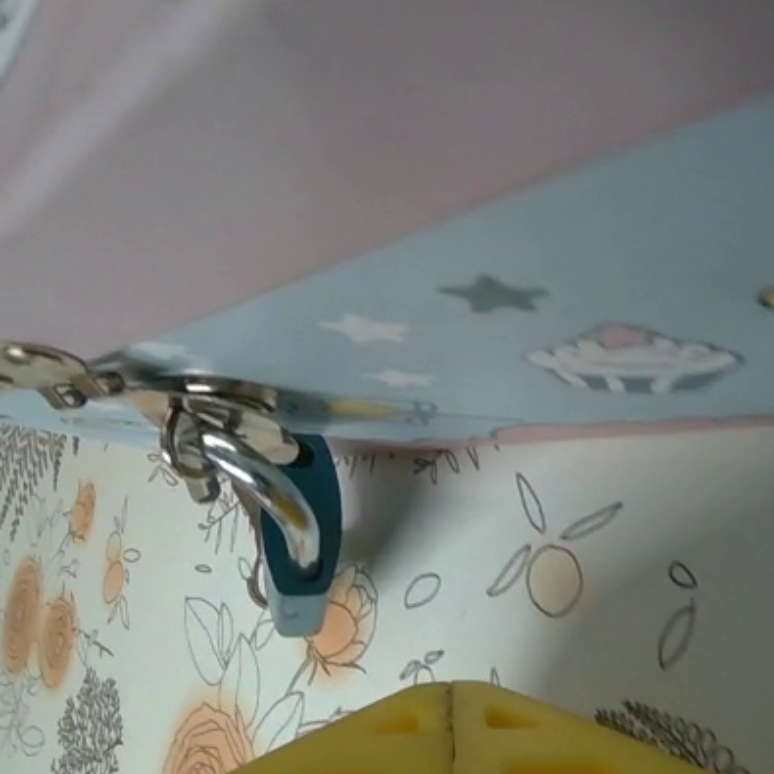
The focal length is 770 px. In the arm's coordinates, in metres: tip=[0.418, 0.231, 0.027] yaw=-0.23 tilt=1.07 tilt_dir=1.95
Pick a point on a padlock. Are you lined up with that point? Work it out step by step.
Padlock: at (296, 539)
Where the gripper would land if lowered straight down: (515, 718)
Gap right in the image ≈ -0.015 m
Gap up in the image ≈ 0.023 m
Image right, in the arm's axes = (cos(yaw), sin(yaw)) = (cos(-0.23), sin(-0.23)) = (0.974, -0.228)
Image up, in the arm's axes = (-sin(yaw), cos(yaw)) = (0.228, 0.974)
Move = gap right × image right + gap up × image up = -0.015 × (0.974, -0.228) + 0.023 × (0.228, 0.974) = (-0.009, 0.026) m
Goal = tip + move = (0.418, 0.231) + (-0.009, 0.026) = (0.409, 0.257) m
Length of the move = √((-0.009)² + 0.026²) = 0.028 m
Lined up (within 0.02 m)? 0.028 ≥ 0.02, so no
